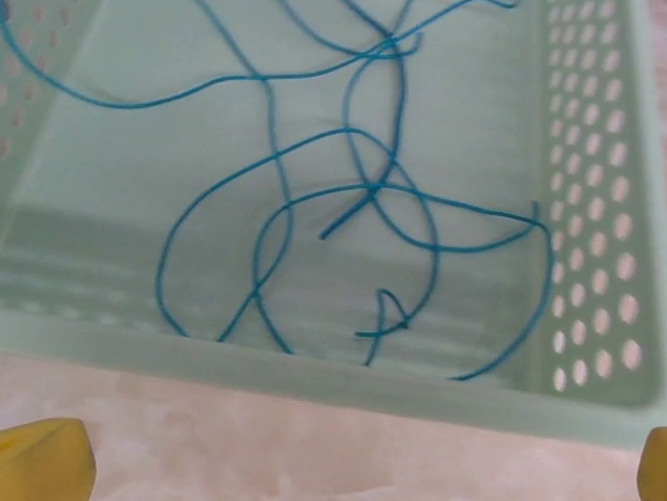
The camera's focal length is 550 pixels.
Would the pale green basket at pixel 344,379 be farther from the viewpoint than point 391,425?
Nope
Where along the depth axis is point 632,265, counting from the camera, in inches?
Around 6.8 in
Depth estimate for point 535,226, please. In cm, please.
Around 25.4 cm
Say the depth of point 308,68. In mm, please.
Around 284 mm
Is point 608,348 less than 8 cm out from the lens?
Nope
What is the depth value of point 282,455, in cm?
Around 21.2 cm
